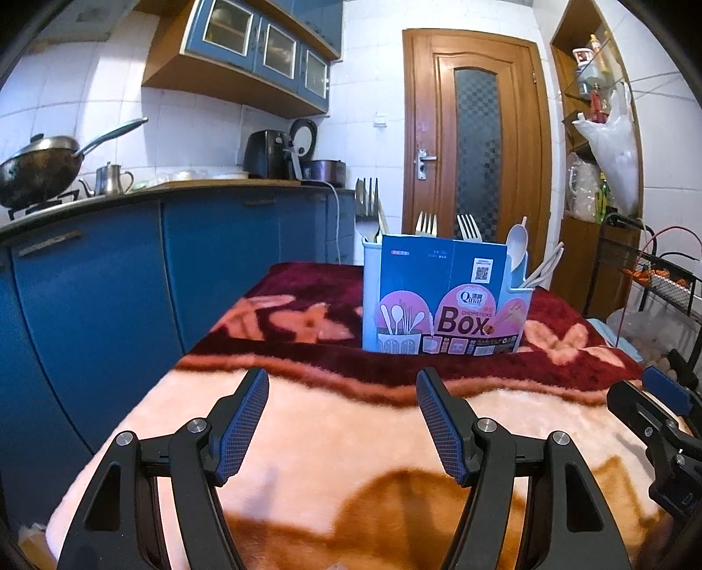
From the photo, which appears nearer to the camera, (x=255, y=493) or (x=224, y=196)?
(x=255, y=493)

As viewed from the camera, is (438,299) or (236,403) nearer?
(236,403)

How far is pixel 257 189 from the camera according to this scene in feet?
2.573

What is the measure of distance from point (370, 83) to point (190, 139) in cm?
110.2

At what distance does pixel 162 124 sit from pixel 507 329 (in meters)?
1.335

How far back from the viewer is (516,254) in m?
0.275

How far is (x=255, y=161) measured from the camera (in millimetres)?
1090

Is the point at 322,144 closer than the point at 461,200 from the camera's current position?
No

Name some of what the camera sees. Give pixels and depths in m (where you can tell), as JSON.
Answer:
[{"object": "blanket", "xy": [329, 443], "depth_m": 0.162}, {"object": "blue kitchen counter", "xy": [110, 263]}, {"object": "wooden door", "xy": [476, 145], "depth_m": 1.190}, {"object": "wok", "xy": [40, 167]}, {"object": "kettle", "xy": [112, 178]}, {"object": "white spoon", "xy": [518, 246], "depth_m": 0.272}]

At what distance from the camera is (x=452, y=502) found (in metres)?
0.114

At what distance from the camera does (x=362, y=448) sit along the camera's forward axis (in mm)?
159

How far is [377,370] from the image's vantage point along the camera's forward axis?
23.8cm

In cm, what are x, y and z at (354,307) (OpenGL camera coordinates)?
(1.3, -1.0, -37.2)

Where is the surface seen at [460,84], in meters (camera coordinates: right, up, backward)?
(0.654, 1.228, -1.076)

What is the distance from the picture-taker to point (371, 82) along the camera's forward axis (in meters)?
1.264

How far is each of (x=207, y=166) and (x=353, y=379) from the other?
4.288 feet

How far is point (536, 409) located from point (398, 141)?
1.567 meters

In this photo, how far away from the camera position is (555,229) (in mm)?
1143
